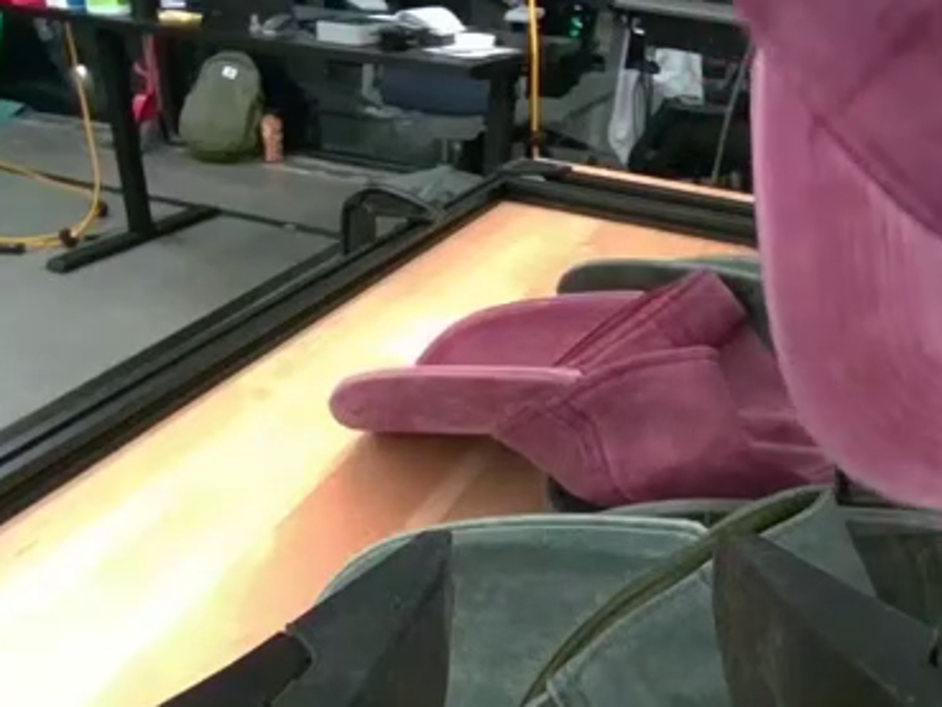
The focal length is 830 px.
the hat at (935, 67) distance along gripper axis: 4.1 in.
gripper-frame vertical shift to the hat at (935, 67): 2.7 in up.
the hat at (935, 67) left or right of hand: Right.
